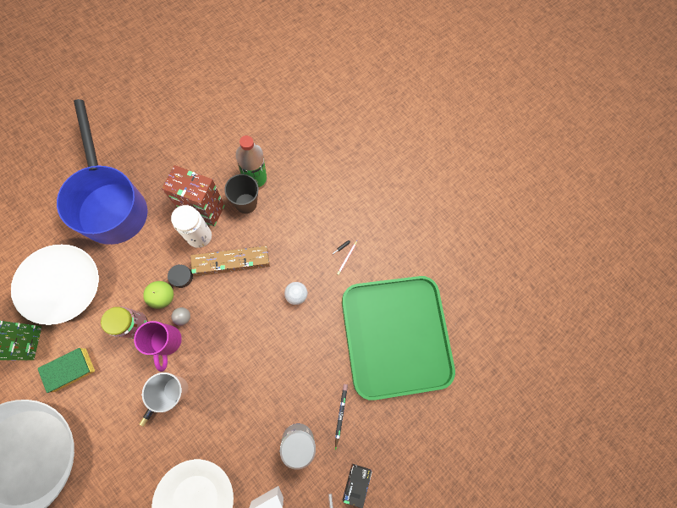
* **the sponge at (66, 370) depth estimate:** 898 millimeters
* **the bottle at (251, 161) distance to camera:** 941 millimeters
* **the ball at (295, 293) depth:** 967 millimeters
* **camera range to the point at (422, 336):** 1025 millimeters
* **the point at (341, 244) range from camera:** 1069 millimeters
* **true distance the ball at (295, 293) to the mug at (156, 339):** 348 millimeters
